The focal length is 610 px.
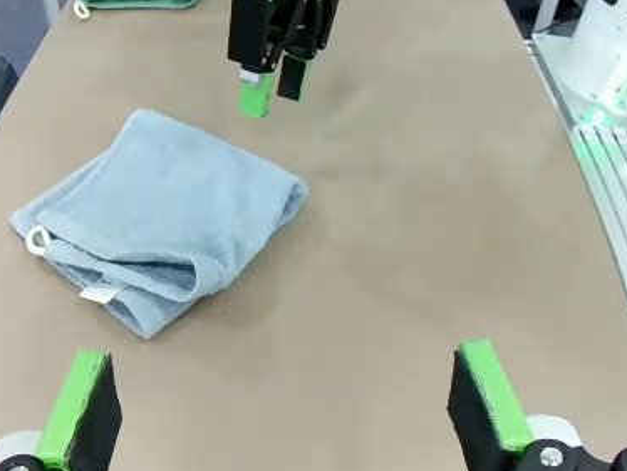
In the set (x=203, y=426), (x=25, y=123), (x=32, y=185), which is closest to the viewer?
(x=203, y=426)

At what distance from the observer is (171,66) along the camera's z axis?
637mm

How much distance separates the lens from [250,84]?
1.495 feet

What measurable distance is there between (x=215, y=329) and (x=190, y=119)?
23.7cm

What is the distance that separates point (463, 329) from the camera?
0.448m

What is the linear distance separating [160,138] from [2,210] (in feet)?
0.532

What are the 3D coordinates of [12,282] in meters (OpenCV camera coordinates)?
(-0.240, 0.040, 0.446)

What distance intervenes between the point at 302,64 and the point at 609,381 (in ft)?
1.144

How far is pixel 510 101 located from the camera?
63.1cm

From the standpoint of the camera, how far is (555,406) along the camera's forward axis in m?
0.409

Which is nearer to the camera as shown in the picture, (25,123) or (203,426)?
(203,426)

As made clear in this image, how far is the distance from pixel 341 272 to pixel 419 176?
5.26 inches

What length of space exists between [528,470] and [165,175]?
0.474 meters

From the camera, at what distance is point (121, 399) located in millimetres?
393

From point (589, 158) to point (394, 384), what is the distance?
21.24 inches

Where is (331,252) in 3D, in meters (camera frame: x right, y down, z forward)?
(0.014, 0.014, 0.486)

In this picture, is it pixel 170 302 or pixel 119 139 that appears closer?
pixel 170 302

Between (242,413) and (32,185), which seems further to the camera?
(32,185)

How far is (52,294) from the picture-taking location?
17.44 inches

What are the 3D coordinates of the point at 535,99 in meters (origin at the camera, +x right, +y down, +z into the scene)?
(0.249, -0.148, 0.637)

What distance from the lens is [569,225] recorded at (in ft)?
1.708

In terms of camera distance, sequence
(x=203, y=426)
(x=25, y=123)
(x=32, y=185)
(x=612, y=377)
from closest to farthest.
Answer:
1. (x=203, y=426)
2. (x=612, y=377)
3. (x=32, y=185)
4. (x=25, y=123)

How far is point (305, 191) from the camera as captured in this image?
517mm
